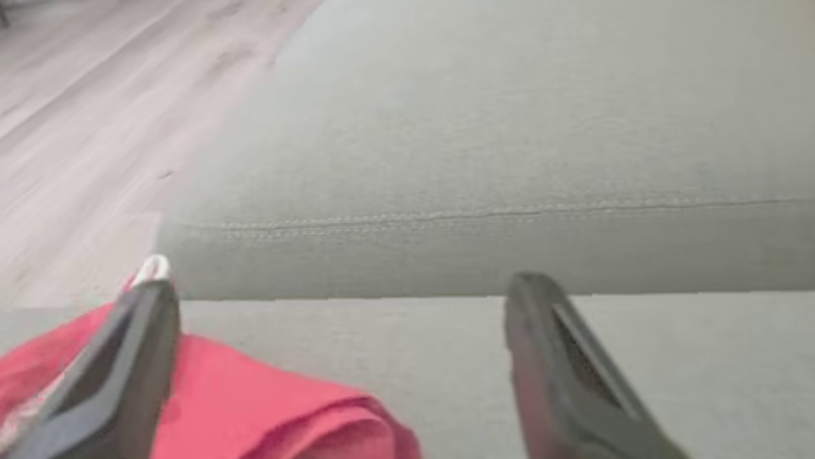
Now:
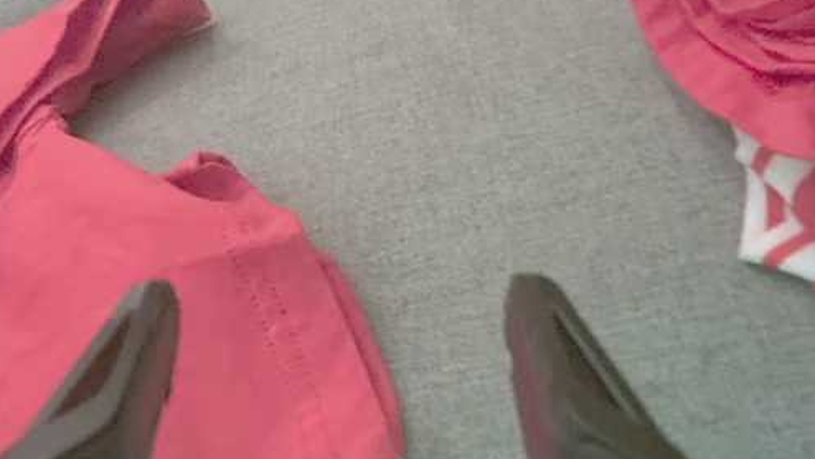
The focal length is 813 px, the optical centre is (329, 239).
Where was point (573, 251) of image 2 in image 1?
out of view
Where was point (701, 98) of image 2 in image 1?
out of view
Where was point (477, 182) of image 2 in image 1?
out of view
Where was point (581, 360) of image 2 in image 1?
on the gripper
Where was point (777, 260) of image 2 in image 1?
out of view
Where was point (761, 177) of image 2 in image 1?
out of view
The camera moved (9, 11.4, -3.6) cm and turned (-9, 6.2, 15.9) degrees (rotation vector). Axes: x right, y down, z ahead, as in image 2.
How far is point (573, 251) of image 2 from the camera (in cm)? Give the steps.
Match in image 1: out of view, so can't triangulate
Depth by eye ≈ 17.8 cm
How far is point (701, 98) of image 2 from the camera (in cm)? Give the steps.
Match in image 1: out of view, so can't triangulate
Depth by eye ≈ 17.3 cm
